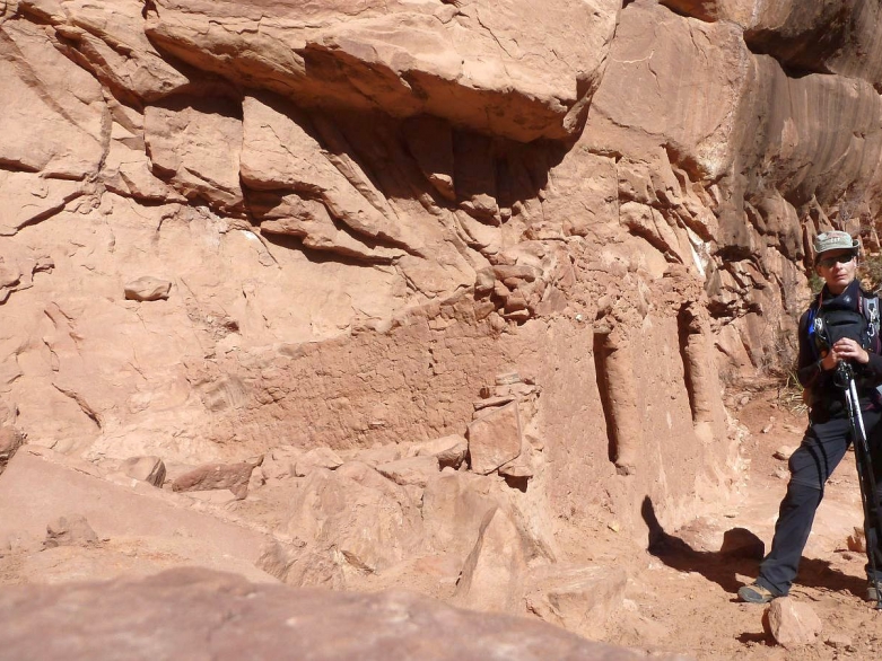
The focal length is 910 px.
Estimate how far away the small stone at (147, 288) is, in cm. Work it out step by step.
Edge pixels: (123, 288), (171, 288)
Physical size: about 24.7 cm
Size in the image = 171 - 123 = 48 px
Depth = focal length * physical size / size in the image = 910 * 24.7 / 48 = 468.3 cm
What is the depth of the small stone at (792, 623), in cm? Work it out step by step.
Edge pixels: (763, 622), (822, 622)
Physical size: about 21.1 cm
Size in the image = 822 - 763 = 59 px
Depth = focal length * physical size / size in the image = 910 * 21.1 / 59 = 325.4 cm
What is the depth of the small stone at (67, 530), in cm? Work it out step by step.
Edge pixels: (42, 543), (99, 541)
Physical size: about 15.4 cm
Size in the image = sqrt((99 - 42)^2 + (543 - 541)^2) = 57 px
Depth = focal length * physical size / size in the image = 910 * 15.4 / 57 = 245.9 cm
